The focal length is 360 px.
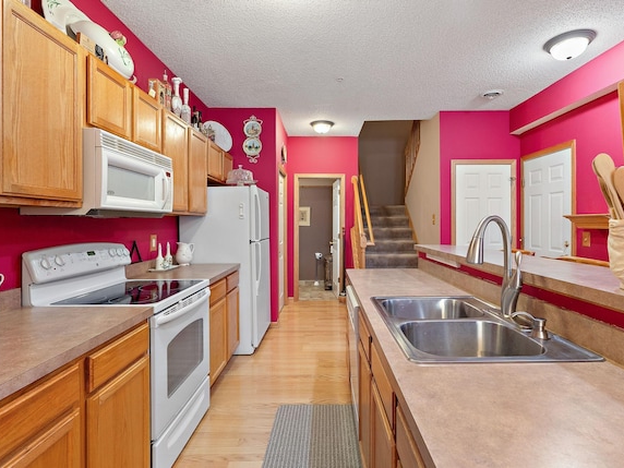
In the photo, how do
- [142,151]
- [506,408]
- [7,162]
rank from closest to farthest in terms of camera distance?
[506,408], [7,162], [142,151]

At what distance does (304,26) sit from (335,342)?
112 inches

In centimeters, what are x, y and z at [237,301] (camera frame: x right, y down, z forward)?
(-69, 62, 330)

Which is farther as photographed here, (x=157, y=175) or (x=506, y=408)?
(x=157, y=175)

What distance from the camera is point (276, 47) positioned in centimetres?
285

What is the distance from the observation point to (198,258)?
11.3ft

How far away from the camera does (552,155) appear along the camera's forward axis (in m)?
3.96

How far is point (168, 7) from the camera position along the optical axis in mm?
2340

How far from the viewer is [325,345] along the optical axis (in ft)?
11.8

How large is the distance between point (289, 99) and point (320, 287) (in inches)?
150

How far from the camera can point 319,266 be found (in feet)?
23.7

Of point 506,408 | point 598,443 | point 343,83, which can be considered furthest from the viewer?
point 343,83

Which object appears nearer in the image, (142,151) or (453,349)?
(453,349)

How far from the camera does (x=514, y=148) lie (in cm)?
456

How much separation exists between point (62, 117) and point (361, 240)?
3217 millimetres

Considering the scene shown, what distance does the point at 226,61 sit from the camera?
10.2 ft

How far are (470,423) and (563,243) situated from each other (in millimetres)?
3964

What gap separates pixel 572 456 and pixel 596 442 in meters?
0.08

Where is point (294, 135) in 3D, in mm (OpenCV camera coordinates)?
(-275, -1523, 5544)

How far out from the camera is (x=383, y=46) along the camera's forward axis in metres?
2.82

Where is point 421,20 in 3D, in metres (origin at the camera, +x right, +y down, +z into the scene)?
(0.77, -1.49, 2.48)

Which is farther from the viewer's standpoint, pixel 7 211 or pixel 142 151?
pixel 142 151

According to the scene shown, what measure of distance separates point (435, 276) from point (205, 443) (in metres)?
1.75
